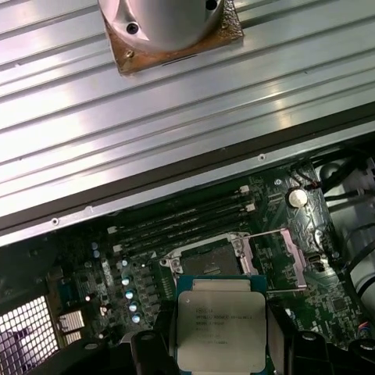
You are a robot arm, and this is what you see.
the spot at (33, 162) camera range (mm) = 385
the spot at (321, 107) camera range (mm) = 364
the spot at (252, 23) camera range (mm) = 381
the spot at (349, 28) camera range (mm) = 373
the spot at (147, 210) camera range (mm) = 345
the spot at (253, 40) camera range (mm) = 379
